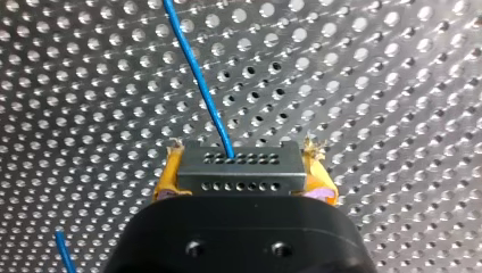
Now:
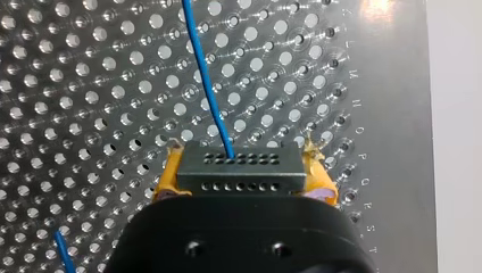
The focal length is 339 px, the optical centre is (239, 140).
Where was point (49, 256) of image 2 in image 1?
hidden
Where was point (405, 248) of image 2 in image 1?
out of view
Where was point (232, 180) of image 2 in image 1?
moved
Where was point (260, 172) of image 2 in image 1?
moved
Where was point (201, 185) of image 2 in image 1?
moved
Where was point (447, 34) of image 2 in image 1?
out of view
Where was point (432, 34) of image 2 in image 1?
out of view
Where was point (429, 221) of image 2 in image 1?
out of view
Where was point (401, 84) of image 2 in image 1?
out of view
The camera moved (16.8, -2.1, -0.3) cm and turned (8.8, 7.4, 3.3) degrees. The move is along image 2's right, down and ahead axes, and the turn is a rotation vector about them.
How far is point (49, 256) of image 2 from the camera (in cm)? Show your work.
Same point in image 1: hidden, so can't triangulate
Depth by eye ≈ 29.1 cm
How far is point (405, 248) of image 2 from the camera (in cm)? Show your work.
Same point in image 1: out of view, so can't triangulate
Depth by eye ≈ 27.1 cm
